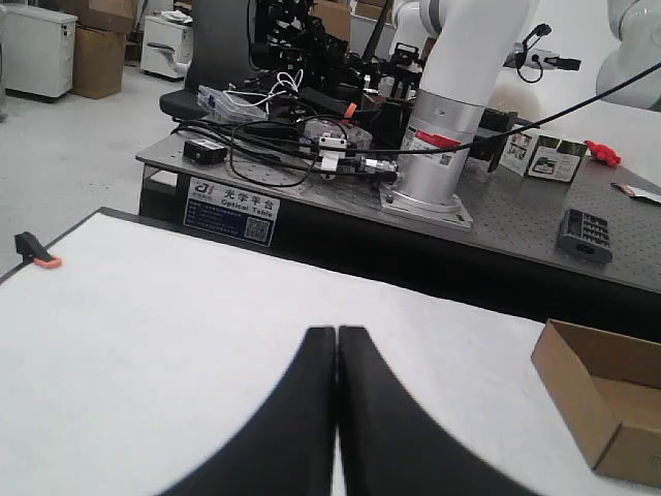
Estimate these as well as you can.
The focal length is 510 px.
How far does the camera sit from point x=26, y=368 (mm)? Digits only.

350

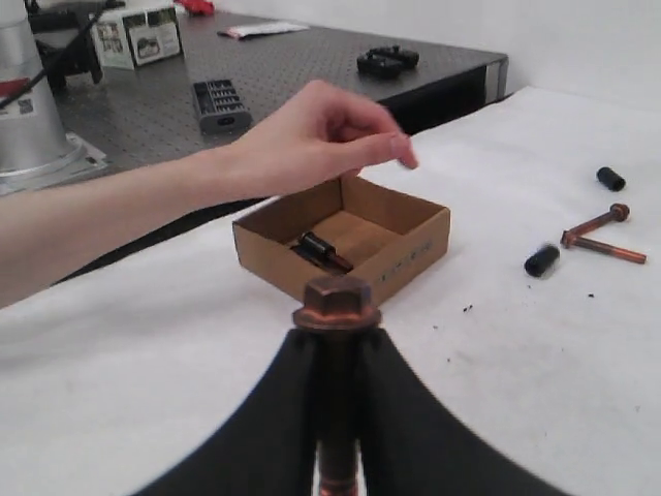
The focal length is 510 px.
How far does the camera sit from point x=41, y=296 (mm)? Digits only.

489

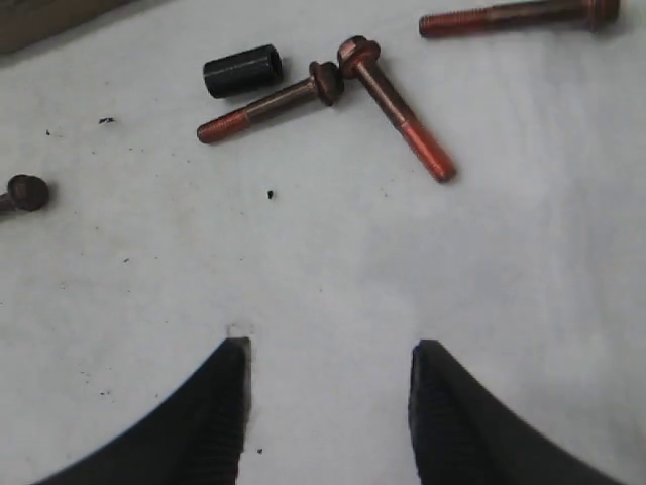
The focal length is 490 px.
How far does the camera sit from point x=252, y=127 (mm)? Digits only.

228

